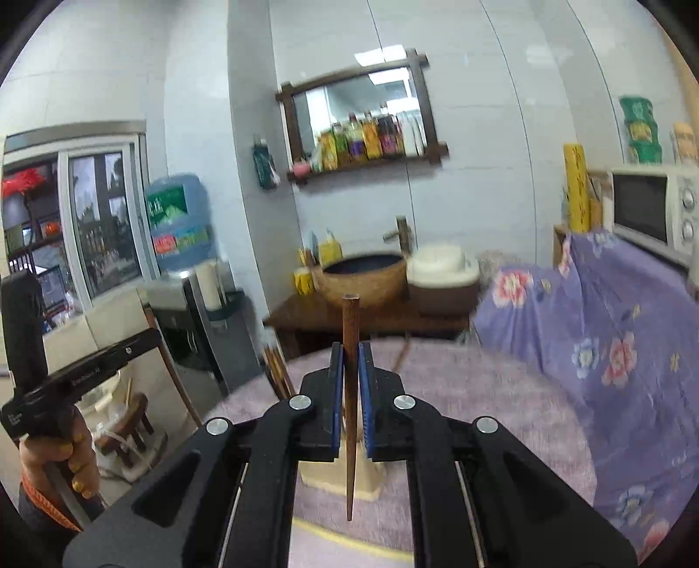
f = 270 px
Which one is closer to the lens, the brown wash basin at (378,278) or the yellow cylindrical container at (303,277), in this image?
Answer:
The brown wash basin is nearer the lens.
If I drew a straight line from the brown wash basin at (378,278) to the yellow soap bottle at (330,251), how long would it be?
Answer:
The distance is about 460 mm.
